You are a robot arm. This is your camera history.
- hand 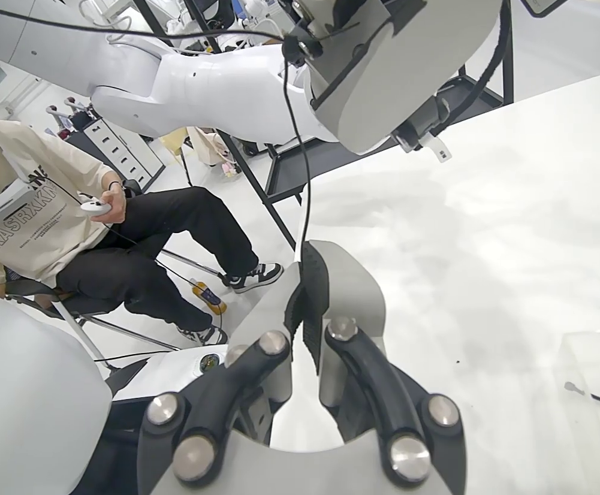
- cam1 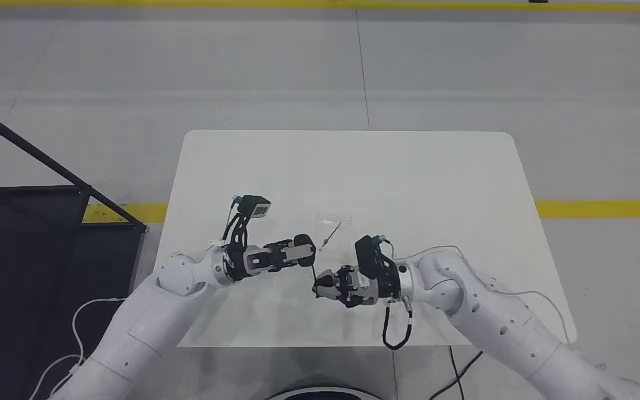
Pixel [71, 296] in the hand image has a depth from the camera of 90.4 cm.
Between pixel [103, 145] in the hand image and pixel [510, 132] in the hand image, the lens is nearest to pixel [510, 132] in the hand image.
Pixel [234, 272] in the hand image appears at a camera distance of 119.7 cm.
